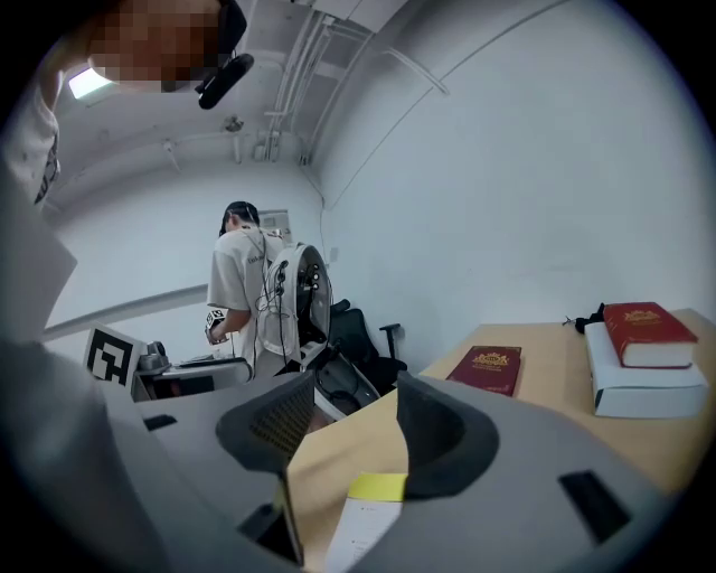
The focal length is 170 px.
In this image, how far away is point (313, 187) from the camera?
1985mm

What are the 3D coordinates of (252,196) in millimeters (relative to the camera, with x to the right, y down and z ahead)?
(-1206, -1074, 1626)

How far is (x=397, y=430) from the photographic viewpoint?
0.284 meters

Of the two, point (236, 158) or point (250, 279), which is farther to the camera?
point (236, 158)

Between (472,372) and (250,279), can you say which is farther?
(250,279)

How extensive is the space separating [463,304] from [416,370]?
0.677 meters

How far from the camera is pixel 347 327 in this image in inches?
63.47

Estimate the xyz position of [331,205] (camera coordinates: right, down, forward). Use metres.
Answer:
(-0.295, -0.987, 1.854)

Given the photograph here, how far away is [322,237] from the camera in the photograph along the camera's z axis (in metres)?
1.964

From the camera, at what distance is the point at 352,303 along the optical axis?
73.02 inches

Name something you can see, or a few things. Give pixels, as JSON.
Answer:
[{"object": "book", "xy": [368, 509]}]

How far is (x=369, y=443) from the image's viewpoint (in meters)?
0.263

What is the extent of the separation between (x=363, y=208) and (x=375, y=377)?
1.344m

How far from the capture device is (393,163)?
0.992 meters

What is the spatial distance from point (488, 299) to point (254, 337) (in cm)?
104.3

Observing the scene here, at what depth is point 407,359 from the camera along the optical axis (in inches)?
49.71

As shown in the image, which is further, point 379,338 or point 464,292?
point 379,338

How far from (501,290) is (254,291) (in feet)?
3.432
